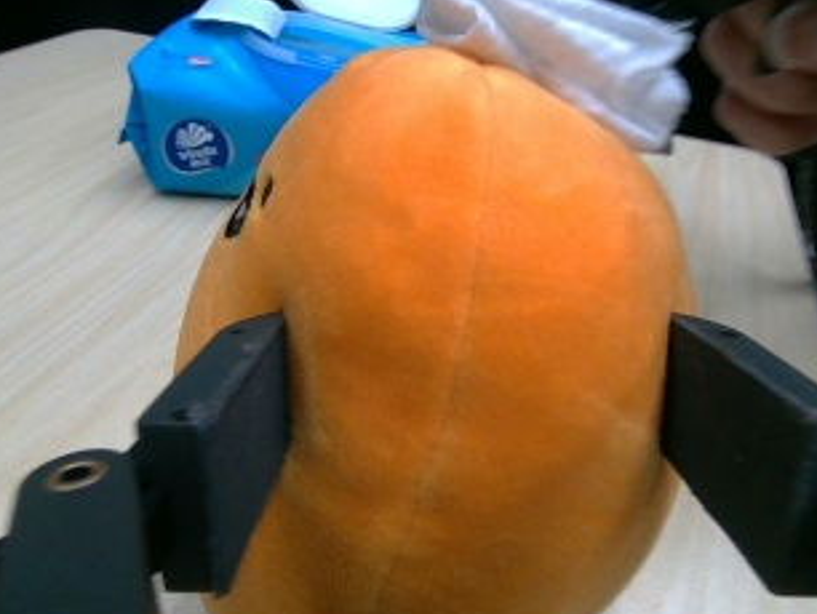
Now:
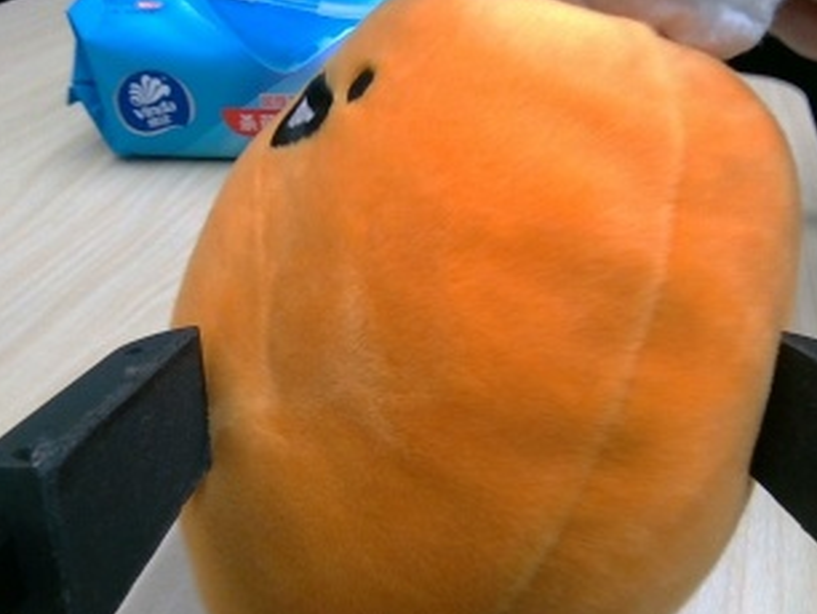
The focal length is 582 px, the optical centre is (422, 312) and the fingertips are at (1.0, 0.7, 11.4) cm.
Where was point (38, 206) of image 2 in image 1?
[86, 233]
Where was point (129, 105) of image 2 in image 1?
[174, 147]
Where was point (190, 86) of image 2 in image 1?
[232, 134]
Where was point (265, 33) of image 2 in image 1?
[301, 91]
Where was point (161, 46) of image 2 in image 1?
[209, 98]
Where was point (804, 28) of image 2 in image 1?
[752, 127]
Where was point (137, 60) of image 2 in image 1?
[186, 109]
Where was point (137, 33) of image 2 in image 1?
[188, 85]
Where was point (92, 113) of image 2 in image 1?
[139, 152]
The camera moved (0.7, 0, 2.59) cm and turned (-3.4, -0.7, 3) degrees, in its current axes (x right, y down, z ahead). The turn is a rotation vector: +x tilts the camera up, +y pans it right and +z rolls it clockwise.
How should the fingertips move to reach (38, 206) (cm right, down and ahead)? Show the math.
Same point in image 1: (86, 233)
Lens distortion: small
Corrected for the turn = (86, 233) rotated by (3.4, 0.7, -3) degrees = (88, 216)
Shift in x = 88 − 38 = 50 px
Pixels from centre = 88 − 422 = -334 px
Depth = (focal length × move right − pixels from centre × move ahead) ÷ shift = (582 × 0.7 − (-334) × 2.59) ÷ 50 = (407.4 − (-865.06)) ÷ 50 = 1272.46 ÷ 50 = 25.4 cm
Right of the camera ≈ -16.9 cm
Down from the camera ≈ -4.7 cm
From the fingertips = (right, down, depth) − fingertips = (-16.9, -4.7, 25.4) − (1.0, 0.7, 11.4) = (-17.9, -5.4, 14.0) cm
Is that point where the fingertips would close? no
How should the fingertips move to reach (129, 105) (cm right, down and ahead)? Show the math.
Same point in image 1: (174, 147)
Lens distortion: small
Corrected for the turn = (174, 147) rotated by (3.4, 0.7, -3) degrees = (169, 123)
Shift in x = 169 − 129 = 40 px
Pixels from centre = 169 − 422 = -253 px
Depth = (focal length × move right − pixels from centre × move ahead) ÷ shift = (582 × 0.7 − (-253) × 2.59) ÷ 40 = (407.4 − (-655.27)) ÷ 40 = 1062.67 ÷ 40 = 26.6 cm
Right of the camera ≈ -13.6 cm
Down from the camera ≈ -9.5 cm
From the fingertips = (right, down, depth) − fingertips = (-13.6, -9.5, 26.6) − (1.0, 0.7, 11.4) = (-14.6, -10.2, 15.2) cm
Is that point where the fingertips would close? no
